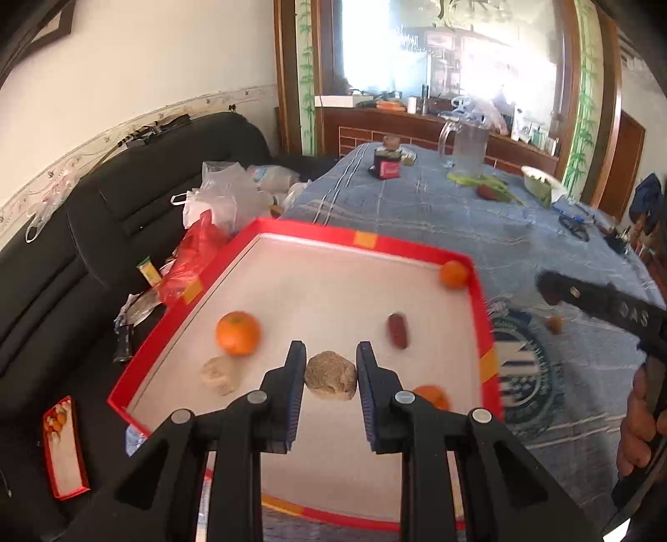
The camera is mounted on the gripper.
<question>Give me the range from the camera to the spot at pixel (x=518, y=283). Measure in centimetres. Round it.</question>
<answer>About 26cm.</answer>
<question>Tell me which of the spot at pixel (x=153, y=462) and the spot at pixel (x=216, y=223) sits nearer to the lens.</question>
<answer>The spot at pixel (x=153, y=462).</answer>
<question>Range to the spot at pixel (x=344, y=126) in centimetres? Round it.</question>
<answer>About 110cm.</answer>
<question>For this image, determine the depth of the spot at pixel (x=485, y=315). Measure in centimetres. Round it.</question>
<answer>About 19cm.</answer>
